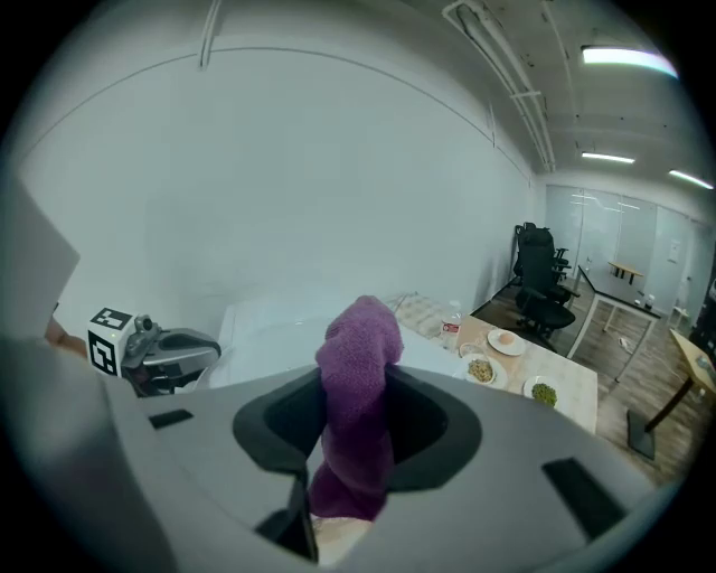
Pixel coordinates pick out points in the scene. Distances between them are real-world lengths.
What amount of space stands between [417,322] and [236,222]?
85.0cm

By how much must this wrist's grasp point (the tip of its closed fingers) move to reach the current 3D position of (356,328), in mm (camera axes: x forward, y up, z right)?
(-23, 30, 7)

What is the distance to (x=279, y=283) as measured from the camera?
0.70 metres

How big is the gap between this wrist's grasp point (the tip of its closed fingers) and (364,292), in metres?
0.83

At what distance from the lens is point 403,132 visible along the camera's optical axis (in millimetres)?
774

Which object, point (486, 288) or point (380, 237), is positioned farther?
point (486, 288)

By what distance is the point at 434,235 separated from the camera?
1.12 m

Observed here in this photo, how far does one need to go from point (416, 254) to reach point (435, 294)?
44.8 cm

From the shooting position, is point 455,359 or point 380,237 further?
point 380,237

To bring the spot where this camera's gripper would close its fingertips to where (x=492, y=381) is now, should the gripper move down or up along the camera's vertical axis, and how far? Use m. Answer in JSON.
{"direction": "down", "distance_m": 0.230}

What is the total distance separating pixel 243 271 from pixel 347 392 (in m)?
0.71

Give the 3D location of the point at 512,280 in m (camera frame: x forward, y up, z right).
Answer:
(2.626, 0.059, 3.053)

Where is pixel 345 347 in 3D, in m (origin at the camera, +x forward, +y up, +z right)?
(0.077, -0.030, -0.006)

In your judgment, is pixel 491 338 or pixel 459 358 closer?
pixel 459 358

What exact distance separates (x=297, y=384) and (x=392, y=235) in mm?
945

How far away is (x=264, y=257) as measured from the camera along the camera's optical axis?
64.0 centimetres

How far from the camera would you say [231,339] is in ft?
0.87

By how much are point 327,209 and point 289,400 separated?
759 millimetres

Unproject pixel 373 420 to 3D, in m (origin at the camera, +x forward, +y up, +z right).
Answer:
(0.076, -0.073, 0.008)

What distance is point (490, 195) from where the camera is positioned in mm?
1452

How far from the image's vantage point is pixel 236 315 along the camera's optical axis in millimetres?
345

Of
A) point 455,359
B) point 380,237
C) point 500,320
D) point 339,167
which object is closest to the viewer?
point 455,359

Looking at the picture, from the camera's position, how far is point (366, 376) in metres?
0.07

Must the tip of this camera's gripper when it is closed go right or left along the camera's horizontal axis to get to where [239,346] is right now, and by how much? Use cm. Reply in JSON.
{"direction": "left", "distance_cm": 19.9}

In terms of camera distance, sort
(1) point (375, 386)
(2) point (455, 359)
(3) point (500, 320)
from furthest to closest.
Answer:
1. (3) point (500, 320)
2. (2) point (455, 359)
3. (1) point (375, 386)

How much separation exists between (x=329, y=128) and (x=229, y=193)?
51.3 cm

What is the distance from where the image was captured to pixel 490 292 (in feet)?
6.85
